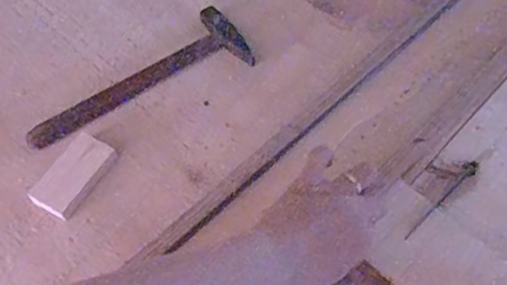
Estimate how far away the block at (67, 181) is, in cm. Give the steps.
Opposite edges: (100, 140), (44, 209)
True size ≈ 9.4 cm
Apparent size = √((100 - 44)² + (209 - 140)²) = 89 px
Focal length ≈ 530 px
Distance from the camera = focal length · true size / apparent size = 530 · 9.4 / 89 = 56.0 cm
